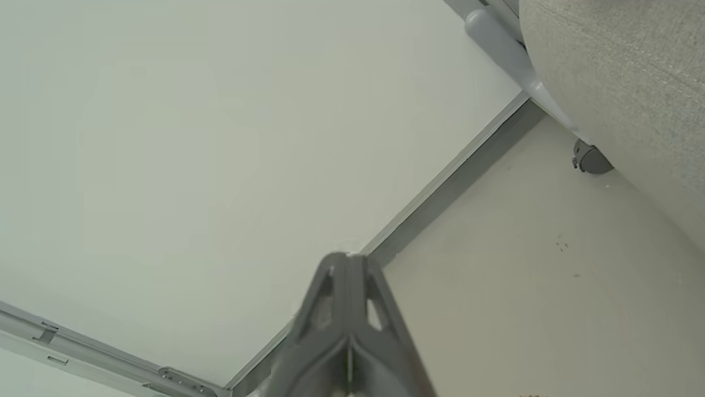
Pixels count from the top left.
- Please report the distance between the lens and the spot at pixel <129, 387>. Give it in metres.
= 0.938
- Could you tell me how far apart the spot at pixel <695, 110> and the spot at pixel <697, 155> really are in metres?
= 0.024
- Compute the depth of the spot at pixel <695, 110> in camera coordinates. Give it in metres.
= 0.252
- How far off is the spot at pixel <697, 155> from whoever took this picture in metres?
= 0.257
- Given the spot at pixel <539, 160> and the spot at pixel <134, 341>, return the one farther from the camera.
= spot at pixel <134, 341>
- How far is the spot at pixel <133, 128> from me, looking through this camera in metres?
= 0.770
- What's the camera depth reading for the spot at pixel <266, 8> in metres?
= 0.705
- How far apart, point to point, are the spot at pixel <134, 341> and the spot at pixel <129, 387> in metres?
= 0.105
